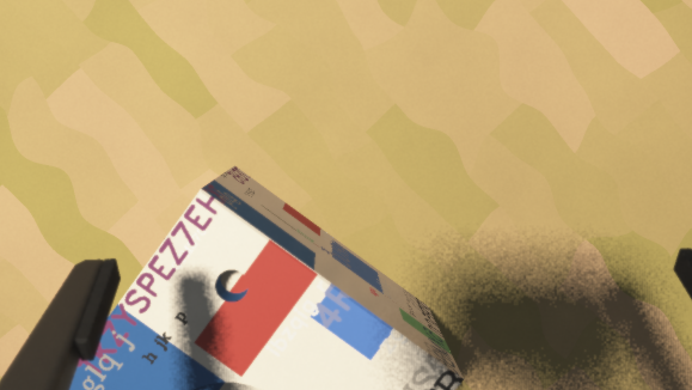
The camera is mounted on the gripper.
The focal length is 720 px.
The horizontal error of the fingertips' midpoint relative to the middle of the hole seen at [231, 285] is 3.3 centimetres.
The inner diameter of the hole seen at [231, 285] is 0.7 centimetres.
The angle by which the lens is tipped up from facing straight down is 8 degrees.
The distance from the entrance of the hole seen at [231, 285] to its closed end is 0.7 centimetres.
